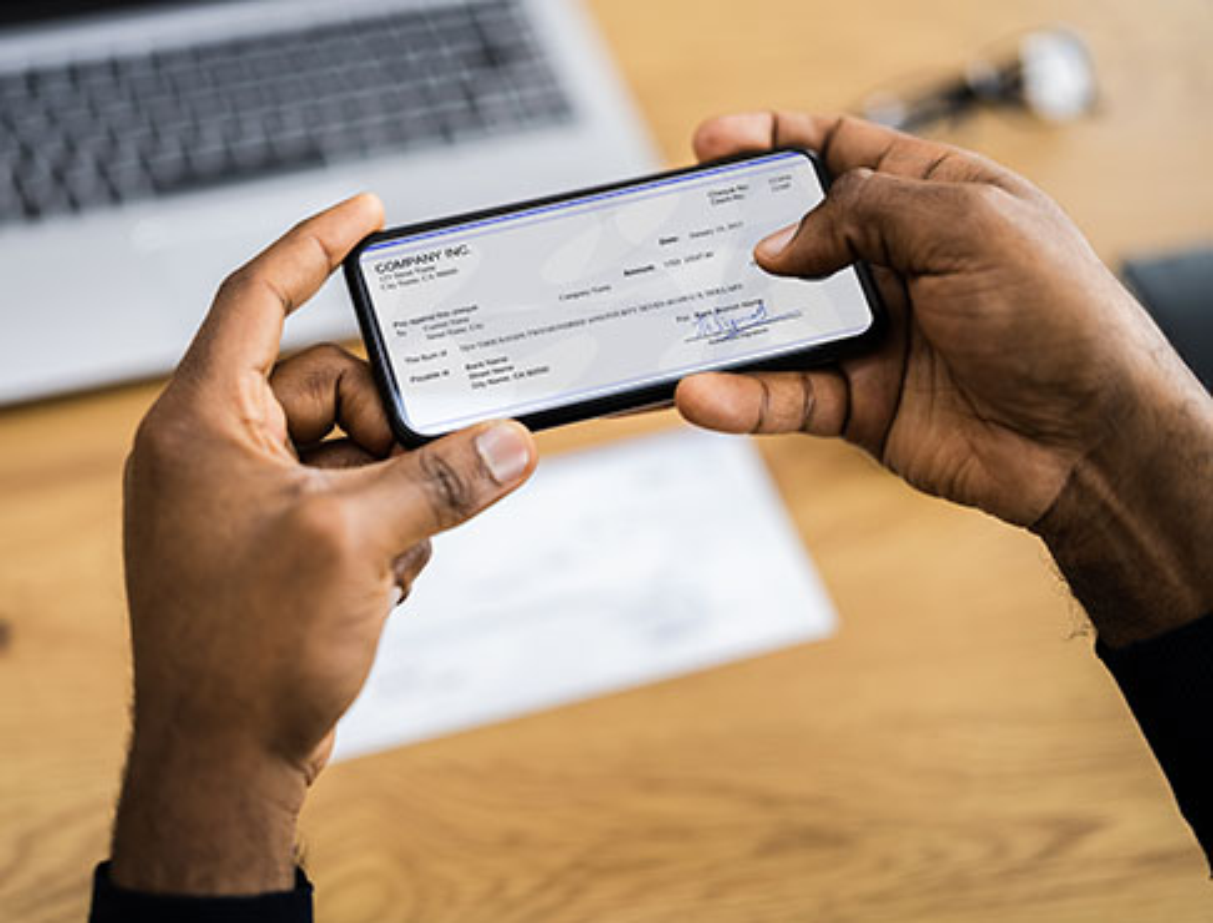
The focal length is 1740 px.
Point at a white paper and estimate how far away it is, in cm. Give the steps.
Location: (595, 592)
Edges: (340, 727), (784, 512)
Span in pixels = sqrt((784 - 340)^2 + (727 - 512)^2) = 493 px
Physical span ≈ 16.7 cm
Distance from the camera = focal length * physical span / span in pixels = 1740 * 16.7 / 493 = 58.9 cm
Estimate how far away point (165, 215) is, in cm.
63.3
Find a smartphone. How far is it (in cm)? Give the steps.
Location: (600, 300)
Edges: (365, 340), (859, 265)
Span in pixels = sqrt((859 - 365)^2 + (340 - 265)^2) = 500 px
Physical span ≈ 14.9 cm
Distance from the camera = focal length * physical span / span in pixels = 1740 * 14.9 / 500 = 51.9 cm
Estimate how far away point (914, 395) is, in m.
0.540
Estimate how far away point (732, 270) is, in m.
0.527
